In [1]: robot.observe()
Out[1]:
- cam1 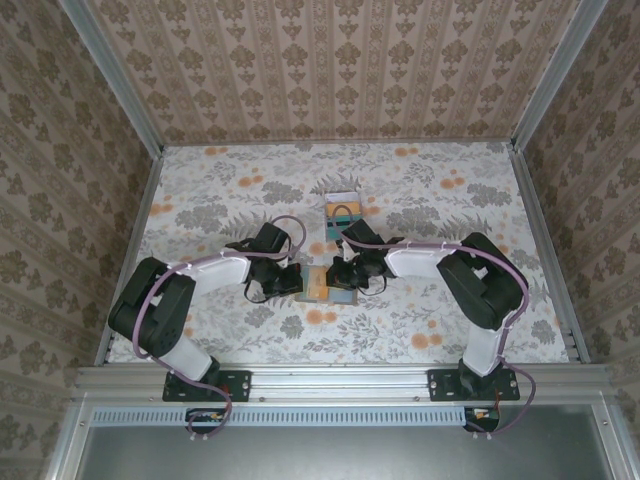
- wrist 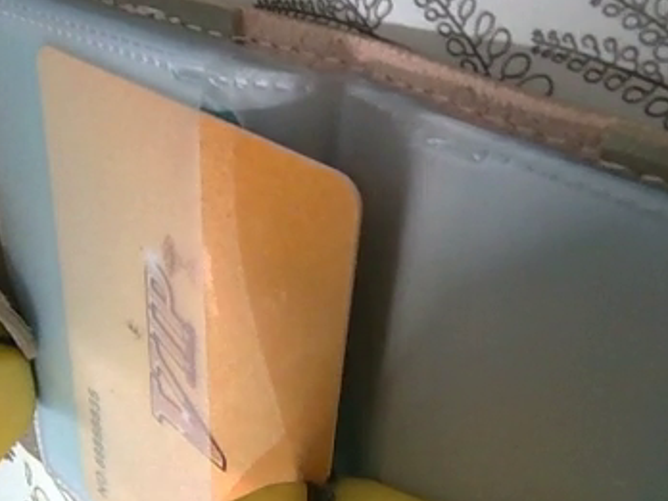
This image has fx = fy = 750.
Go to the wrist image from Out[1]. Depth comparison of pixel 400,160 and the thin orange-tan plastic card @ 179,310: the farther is the thin orange-tan plastic card @ 179,310.
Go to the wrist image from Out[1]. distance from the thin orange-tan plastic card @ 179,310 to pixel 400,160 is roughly 4 centimeters
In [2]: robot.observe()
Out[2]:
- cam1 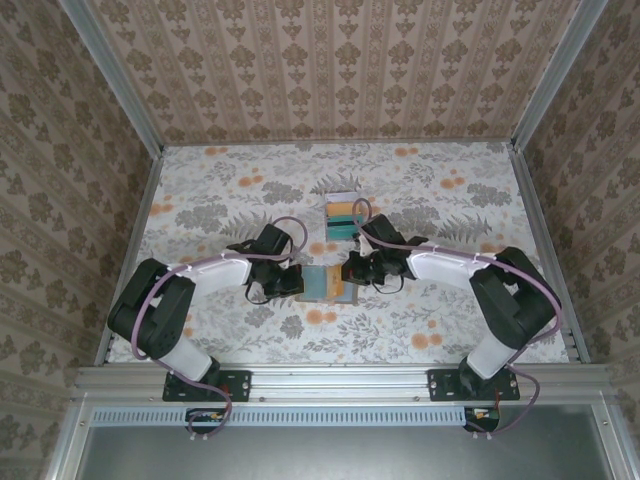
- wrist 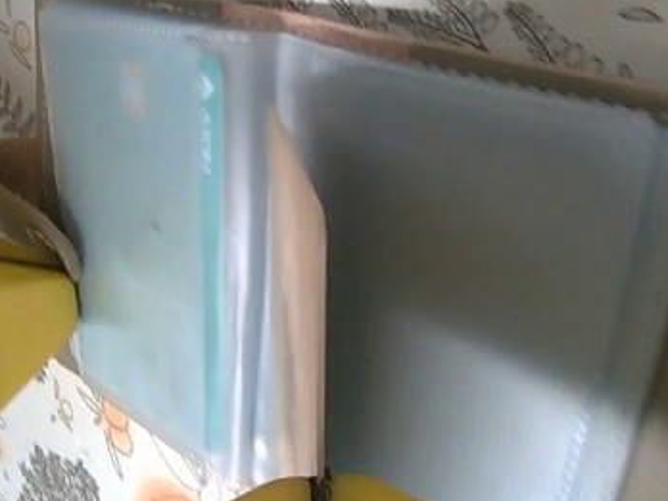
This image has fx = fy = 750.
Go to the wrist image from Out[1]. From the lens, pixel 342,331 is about 8 centimeters away.
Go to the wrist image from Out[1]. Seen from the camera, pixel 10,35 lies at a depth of 10 centimeters.
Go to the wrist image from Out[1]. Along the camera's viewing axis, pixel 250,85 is 8 centimeters out.
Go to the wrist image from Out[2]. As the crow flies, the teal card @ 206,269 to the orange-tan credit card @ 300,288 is 3 centimeters.
